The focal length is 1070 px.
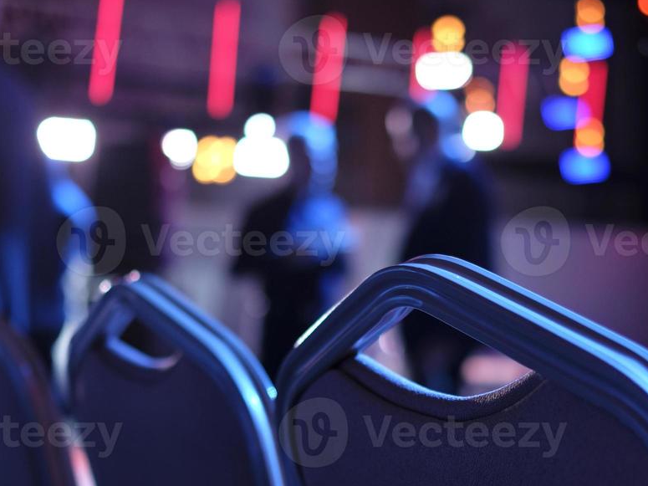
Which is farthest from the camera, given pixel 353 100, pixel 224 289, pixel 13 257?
pixel 353 100

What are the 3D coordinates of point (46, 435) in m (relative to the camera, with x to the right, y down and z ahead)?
(-0.25, 0.17, 0.97)

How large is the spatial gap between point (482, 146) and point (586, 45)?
5.25 ft

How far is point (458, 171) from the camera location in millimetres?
3344

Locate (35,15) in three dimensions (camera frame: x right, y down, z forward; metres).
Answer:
(-2.06, -1.63, 7.87)

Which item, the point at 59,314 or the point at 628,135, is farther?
the point at 628,135

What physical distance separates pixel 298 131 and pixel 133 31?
4.75 m

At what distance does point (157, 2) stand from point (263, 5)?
863 mm

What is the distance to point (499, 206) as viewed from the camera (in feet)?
30.3

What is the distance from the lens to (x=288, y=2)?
28.8 ft

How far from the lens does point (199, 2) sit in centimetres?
846

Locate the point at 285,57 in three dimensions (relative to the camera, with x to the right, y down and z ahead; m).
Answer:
(-0.30, -1.47, 8.56)

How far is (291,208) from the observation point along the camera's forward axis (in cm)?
364

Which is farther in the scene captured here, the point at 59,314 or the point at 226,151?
the point at 226,151

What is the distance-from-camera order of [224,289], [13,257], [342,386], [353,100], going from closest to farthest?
[342,386] → [13,257] → [224,289] → [353,100]

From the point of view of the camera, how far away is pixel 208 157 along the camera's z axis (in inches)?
317

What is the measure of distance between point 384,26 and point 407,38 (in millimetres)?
246

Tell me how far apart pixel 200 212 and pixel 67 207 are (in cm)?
450

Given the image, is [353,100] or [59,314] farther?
[353,100]

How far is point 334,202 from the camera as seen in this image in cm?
384

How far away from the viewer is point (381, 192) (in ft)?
28.7

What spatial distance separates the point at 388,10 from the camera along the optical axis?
8978 millimetres

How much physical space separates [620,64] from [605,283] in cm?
305
